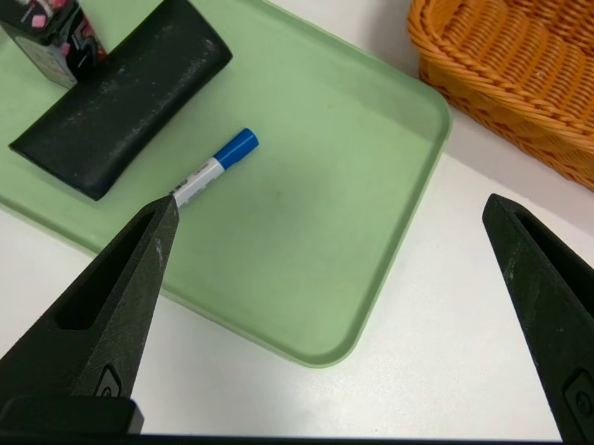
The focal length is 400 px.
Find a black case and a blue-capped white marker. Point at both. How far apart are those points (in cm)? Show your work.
Black case: at (83, 141), depth ≈ 28.9 cm
Blue-capped white marker: at (243, 143), depth ≈ 32.7 cm
Difference across the image ≈ 11.1 cm
Depth difference = 32.7 − 28.9 = 3.8 cm
Straight-line distance = √(difference across the image² + depth difference²) = √(11.1² + 3.8²) = 11.7 cm
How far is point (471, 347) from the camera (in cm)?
33.1
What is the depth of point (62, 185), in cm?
31.9
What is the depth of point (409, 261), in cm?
34.1
